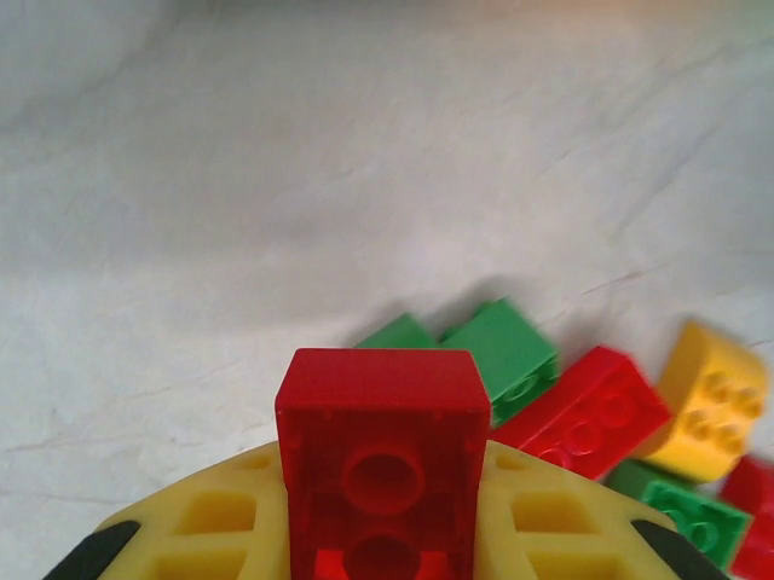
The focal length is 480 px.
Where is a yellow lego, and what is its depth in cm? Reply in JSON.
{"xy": [714, 387], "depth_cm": 18.3}
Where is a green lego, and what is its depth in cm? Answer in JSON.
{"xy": [514, 357], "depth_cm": 16.3}
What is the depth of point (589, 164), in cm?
18.7
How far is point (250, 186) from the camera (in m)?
0.172
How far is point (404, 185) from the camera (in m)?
0.179
